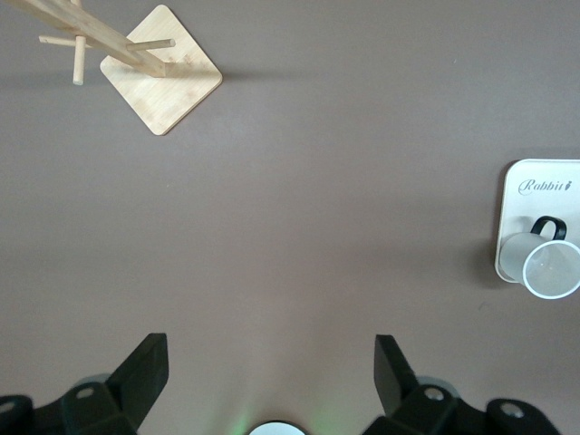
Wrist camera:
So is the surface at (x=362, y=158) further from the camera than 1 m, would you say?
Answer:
Nope.
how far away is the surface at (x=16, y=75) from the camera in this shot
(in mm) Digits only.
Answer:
632
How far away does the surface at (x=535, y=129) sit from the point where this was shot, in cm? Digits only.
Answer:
59.4
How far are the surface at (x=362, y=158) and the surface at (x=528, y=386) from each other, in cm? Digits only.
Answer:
55.0
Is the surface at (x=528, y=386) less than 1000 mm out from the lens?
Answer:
Yep.
